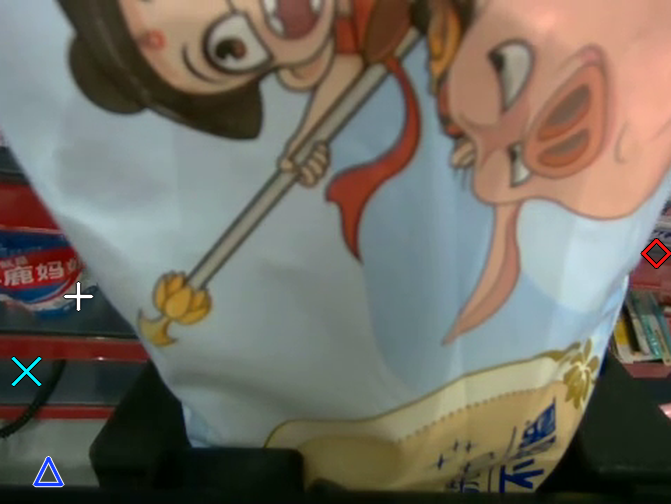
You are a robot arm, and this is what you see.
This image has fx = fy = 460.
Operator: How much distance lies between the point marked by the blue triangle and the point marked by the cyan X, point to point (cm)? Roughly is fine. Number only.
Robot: 22
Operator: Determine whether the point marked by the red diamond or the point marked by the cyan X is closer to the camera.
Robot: point marked by the red diamond
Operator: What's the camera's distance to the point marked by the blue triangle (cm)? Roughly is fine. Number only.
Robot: 97
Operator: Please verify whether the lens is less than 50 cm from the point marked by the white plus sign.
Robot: No.
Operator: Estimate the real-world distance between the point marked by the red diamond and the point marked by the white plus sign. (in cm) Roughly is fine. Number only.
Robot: 77
